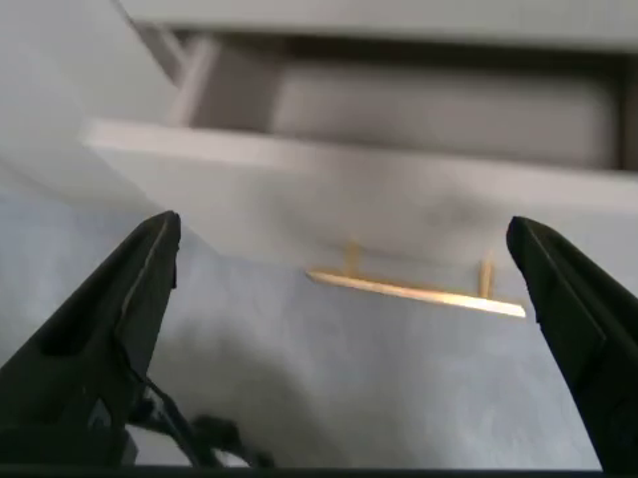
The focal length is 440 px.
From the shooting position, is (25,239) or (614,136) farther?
(25,239)

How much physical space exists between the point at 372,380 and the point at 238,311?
0.845 ft

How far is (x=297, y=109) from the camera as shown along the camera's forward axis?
470 mm

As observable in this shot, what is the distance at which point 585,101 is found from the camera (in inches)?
16.29

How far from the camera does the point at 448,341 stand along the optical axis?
2.238 feet

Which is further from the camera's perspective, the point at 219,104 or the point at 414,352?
the point at 414,352

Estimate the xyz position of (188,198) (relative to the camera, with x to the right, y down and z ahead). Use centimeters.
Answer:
(-9.6, -3.0, 31.7)

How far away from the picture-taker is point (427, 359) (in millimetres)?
681

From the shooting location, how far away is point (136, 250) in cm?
11.0

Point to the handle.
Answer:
(415, 288)

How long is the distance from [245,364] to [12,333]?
0.490 metres

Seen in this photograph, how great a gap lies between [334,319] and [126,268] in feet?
2.099

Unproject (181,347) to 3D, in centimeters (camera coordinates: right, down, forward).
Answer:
(-24.3, 19.2, 76.6)

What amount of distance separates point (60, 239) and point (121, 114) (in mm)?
631

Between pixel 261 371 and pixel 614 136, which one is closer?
pixel 614 136

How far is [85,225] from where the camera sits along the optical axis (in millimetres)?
883

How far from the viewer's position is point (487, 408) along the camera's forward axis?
64.7 cm

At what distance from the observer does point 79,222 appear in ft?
2.912
